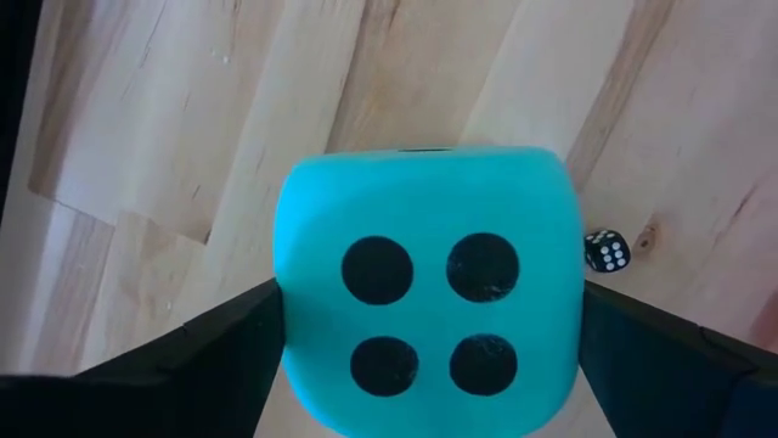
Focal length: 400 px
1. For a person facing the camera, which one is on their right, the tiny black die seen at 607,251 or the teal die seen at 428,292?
the teal die
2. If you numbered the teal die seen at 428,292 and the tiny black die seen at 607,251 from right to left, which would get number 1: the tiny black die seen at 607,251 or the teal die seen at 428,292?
the tiny black die
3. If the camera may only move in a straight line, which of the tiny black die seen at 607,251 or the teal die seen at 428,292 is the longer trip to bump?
the tiny black die
